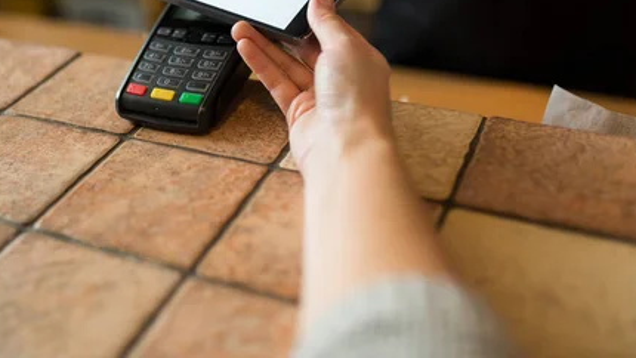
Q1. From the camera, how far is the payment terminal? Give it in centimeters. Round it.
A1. 91 centimetres.

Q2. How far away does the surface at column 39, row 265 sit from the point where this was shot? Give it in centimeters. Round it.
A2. 76 centimetres.

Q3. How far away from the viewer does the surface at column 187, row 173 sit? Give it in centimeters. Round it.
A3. 84 centimetres.

